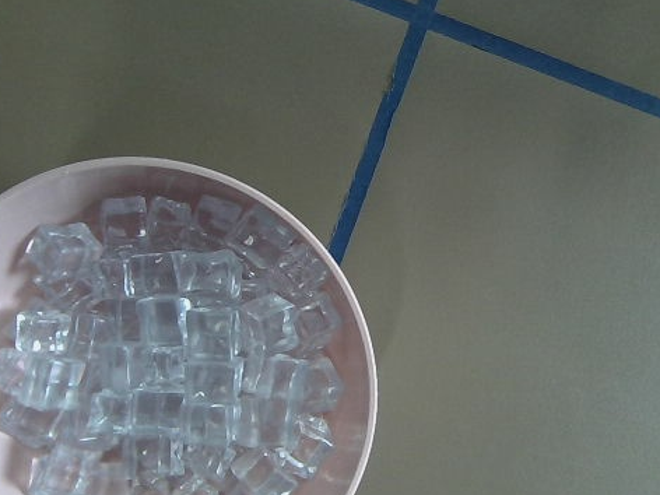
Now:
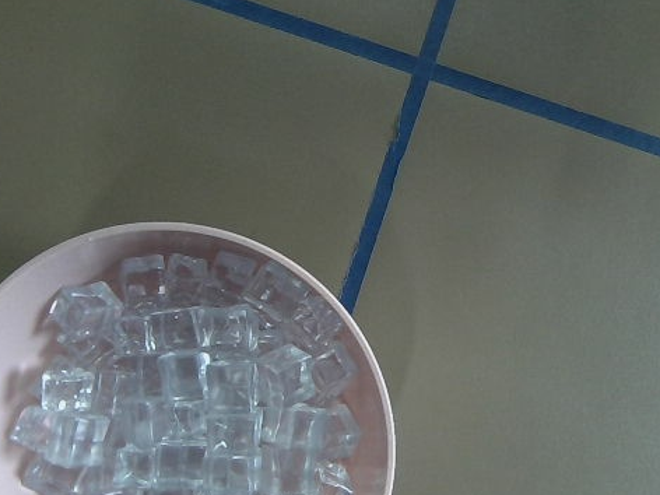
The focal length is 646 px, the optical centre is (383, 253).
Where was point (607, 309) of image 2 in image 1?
[599, 273]
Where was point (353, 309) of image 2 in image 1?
[339, 263]
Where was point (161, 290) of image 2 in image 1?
[142, 233]
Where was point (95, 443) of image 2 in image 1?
[70, 388]
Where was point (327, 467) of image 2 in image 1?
[309, 421]
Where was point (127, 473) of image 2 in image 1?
[103, 418]
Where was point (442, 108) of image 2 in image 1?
[439, 59]
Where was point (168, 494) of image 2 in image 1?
[145, 441]
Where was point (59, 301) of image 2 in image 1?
[36, 240]
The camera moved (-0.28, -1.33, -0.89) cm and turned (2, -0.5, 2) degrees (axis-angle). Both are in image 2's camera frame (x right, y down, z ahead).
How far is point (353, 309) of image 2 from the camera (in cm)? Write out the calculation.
Match in image 1: (339, 263)
Lens distortion: small
Without the rotation = (339, 263) rotated by (-2, 0.5, -2) degrees = (345, 287)
Shift in y = 287 - 309 = -22 px
Pixels from centre = 287 - 253 = 34 px
Depth = (focal length * move down - pixels from centre * move ahead) / shift = (646 * (-1.33) - 34 * (-0.89)) / (-22) = (-859.18 - (-30.26)) / (-22) = -828.92 / (-22) = 37.7 cm
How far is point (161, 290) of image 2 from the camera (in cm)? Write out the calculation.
Match in image 1: (142, 233)
Lens distortion: small
Without the rotation = (142, 233) rotated by (-2, 0.5, -2) degrees = (148, 264)
Shift in y = 264 - 290 = -26 px
Pixels from centre = 264 - 253 = 11 px
Depth = (focal length * move down - pixels from centre * move ahead) / shift = (646 * (-1.33) - 11 * (-0.89)) / (-26) = (-859.18 - (-9.79)) / (-26) = -849.39 / (-26) = 32.7 cm
